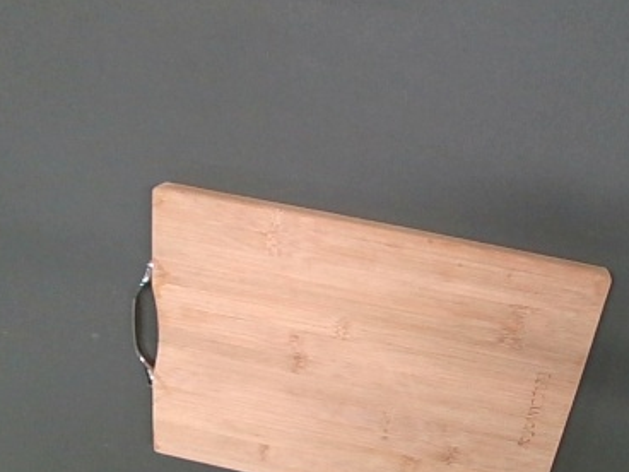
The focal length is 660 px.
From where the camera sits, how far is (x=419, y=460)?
0.52 m

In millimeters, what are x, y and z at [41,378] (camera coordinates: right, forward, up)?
(-235, 597, -125)

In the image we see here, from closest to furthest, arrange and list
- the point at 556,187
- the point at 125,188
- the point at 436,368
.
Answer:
the point at 556,187 < the point at 436,368 < the point at 125,188

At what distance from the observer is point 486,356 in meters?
0.47

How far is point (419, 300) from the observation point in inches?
18.61

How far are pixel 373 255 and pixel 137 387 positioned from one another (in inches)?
9.70

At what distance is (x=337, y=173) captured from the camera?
475 millimetres

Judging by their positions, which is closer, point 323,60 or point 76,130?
point 323,60

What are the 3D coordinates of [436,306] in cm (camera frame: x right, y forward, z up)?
(8.9, 47.1, -5.1)

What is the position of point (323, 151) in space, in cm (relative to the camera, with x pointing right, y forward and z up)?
(0.8, 47.2, 5.8)

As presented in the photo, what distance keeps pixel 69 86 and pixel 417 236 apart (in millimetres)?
268

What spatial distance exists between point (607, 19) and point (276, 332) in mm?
314

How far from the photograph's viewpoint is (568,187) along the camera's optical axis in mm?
437

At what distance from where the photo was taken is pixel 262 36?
45.9 cm

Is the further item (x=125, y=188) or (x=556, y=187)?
(x=125, y=188)

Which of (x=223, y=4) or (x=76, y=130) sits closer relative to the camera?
(x=223, y=4)

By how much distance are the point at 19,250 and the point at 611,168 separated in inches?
17.83

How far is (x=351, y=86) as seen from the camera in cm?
45.4

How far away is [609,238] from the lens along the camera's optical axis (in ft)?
1.44

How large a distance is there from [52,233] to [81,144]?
0.08 metres

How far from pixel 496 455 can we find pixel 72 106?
1.346ft

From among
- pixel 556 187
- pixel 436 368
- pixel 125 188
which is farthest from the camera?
pixel 125 188

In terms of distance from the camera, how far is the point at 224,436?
556mm
